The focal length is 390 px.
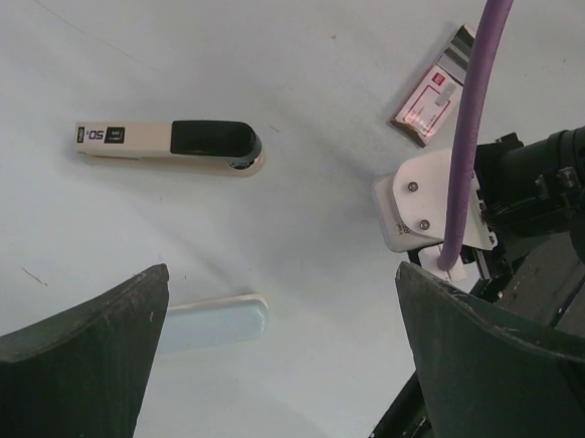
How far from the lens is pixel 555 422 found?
0.217 feet

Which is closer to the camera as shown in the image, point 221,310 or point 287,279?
point 221,310

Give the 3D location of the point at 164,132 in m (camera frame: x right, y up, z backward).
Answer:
(-0.096, 0.065, -0.290)

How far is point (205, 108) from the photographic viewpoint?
1.121 feet

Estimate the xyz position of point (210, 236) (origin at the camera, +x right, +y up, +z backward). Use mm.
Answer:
(-70, -15, -336)

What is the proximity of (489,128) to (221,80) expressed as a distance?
0.255 metres

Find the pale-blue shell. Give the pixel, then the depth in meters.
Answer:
(212, 322), 0.298 meters

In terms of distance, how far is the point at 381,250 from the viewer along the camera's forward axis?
35.6 centimetres

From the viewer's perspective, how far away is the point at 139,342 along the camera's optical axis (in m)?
0.119

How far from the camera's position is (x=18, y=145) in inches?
12.61

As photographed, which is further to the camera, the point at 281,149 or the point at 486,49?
the point at 281,149

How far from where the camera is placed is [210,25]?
0.345 m

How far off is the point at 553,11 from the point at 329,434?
45.9 cm

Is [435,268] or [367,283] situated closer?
[435,268]

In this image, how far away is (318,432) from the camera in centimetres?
34.1

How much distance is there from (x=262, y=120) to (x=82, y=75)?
158mm

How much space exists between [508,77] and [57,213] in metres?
0.431

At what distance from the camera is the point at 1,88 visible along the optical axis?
320 millimetres
